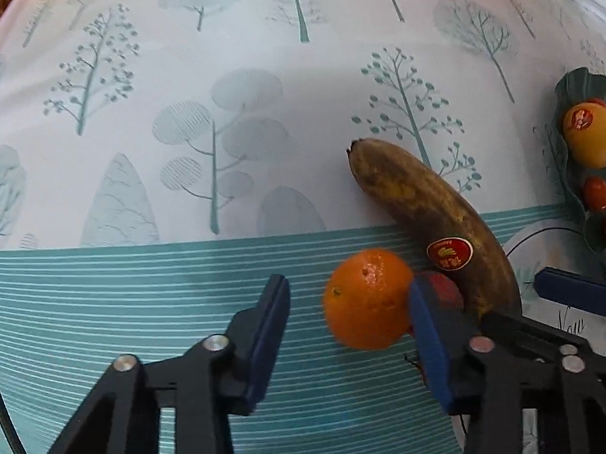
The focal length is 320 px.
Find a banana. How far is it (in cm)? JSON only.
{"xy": [420, 201], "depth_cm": 15.3}
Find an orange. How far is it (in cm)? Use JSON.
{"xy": [366, 292], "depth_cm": 12.7}
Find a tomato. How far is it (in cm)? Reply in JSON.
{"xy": [596, 192], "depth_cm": 19.6}
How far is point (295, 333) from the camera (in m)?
0.15
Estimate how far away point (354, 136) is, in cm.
18.9
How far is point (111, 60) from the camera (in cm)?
16.9
